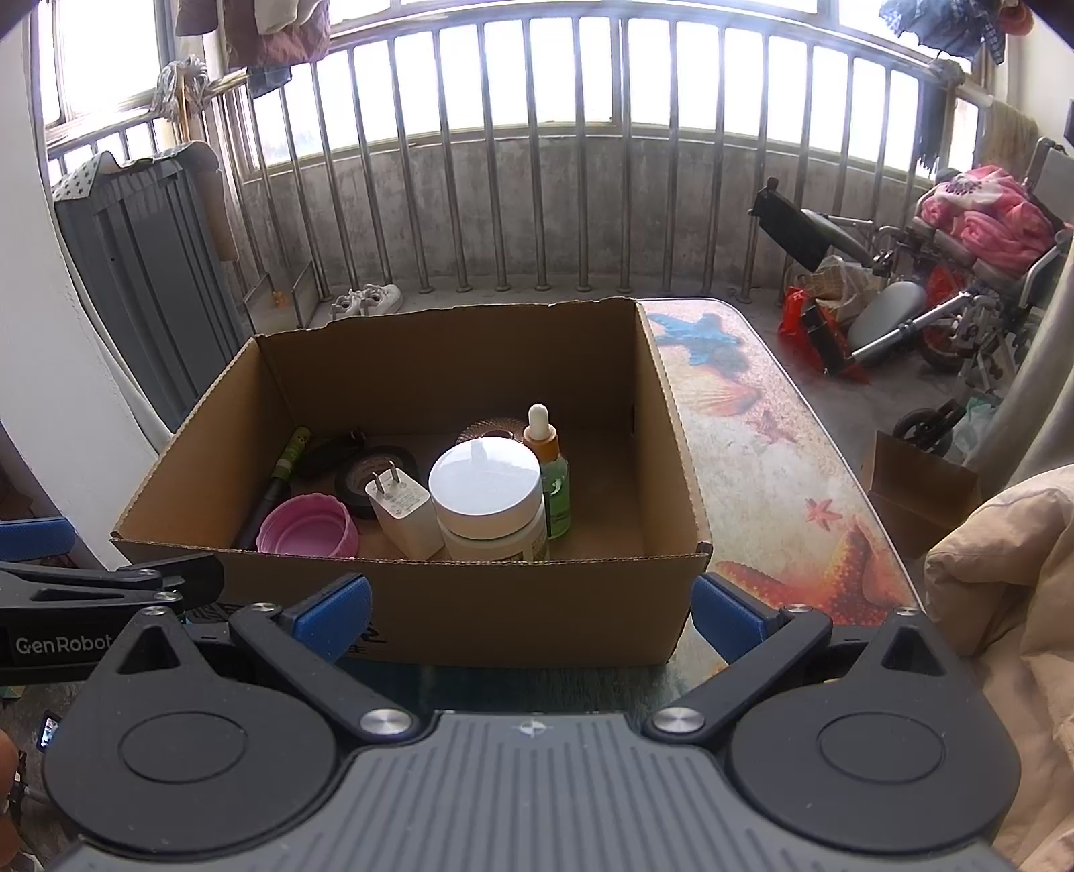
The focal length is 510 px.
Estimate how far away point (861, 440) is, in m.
1.037
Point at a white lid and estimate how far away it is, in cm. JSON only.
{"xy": [482, 482], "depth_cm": 22.3}
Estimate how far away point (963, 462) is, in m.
0.816
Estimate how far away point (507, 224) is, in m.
1.562
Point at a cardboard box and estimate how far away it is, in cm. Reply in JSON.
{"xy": [404, 379], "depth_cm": 37.6}
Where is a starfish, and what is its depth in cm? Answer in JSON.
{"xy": [818, 513], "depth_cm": 31.8}
